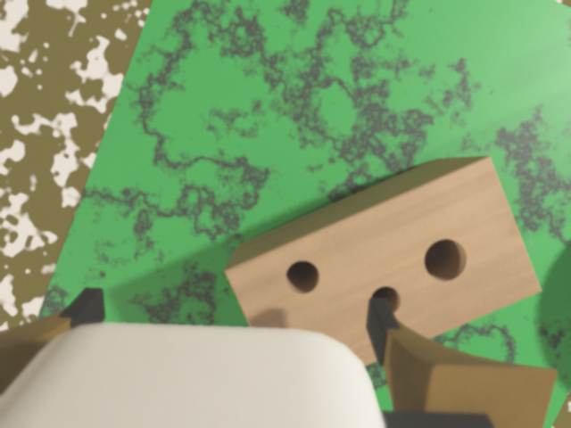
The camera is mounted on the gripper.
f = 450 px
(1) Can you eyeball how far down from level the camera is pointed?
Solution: 84 deg
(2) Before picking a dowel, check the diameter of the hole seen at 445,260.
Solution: 0.015 metres
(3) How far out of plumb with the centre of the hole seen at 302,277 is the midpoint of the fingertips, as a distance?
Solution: 0.020 metres
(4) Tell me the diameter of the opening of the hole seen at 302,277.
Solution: 0.012 metres
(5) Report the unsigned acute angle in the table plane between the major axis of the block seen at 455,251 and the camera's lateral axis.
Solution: 24 deg
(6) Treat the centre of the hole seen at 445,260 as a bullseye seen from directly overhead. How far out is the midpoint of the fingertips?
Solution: 0.069 metres
